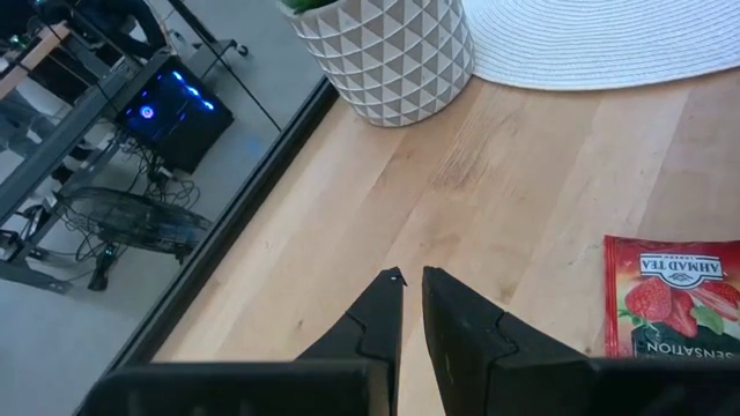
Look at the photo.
If the photo were cut along a vertical line running between the red strawberry tea packet at (672, 279) and the potted green plant, which piece would hold the red strawberry tea packet at (672, 279), the left or right one?
A. right
B. left
A
Viewing the camera frame through a mirror by mistake, on which side of the gripper would the red strawberry tea packet at (672, 279) seem to be, right or left?
A. left
B. right
A
